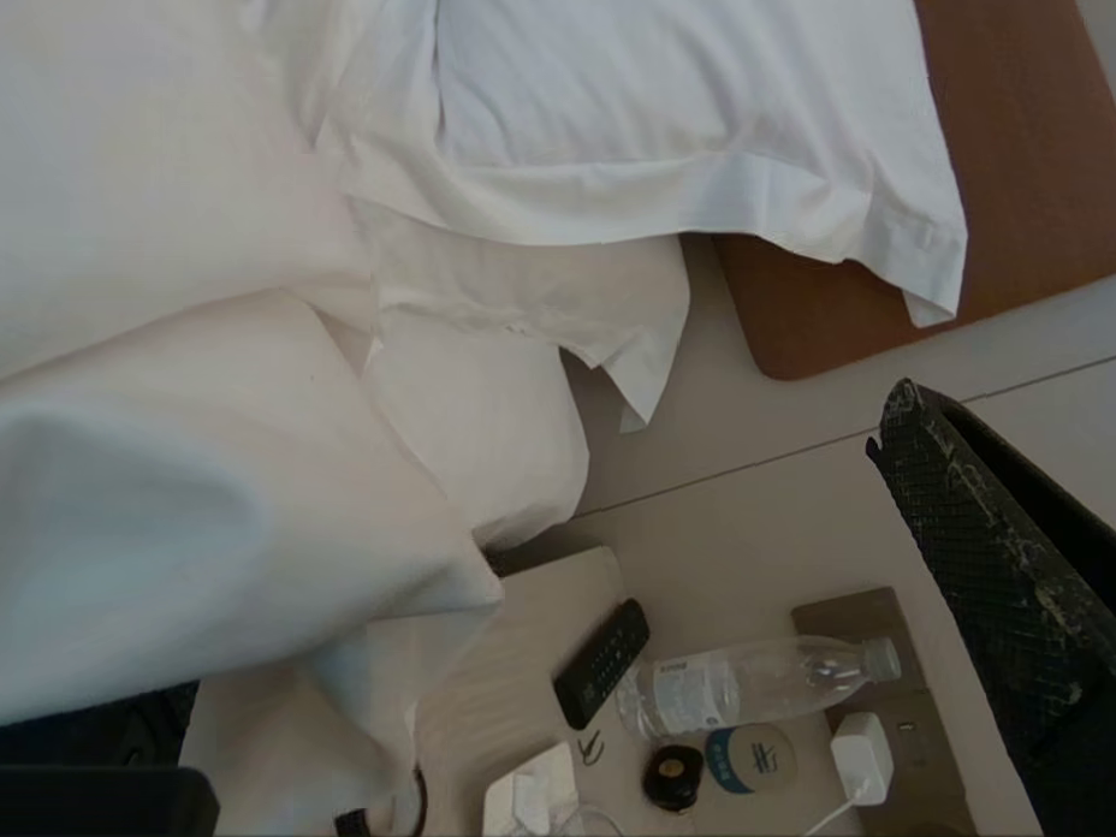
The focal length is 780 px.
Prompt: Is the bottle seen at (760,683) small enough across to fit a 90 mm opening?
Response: yes

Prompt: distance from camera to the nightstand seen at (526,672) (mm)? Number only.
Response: 609

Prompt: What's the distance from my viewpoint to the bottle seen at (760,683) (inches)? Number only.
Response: 25.6

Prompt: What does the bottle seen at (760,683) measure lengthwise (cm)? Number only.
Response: 24.6

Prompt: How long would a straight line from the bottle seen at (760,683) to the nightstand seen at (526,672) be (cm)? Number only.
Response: 20.3

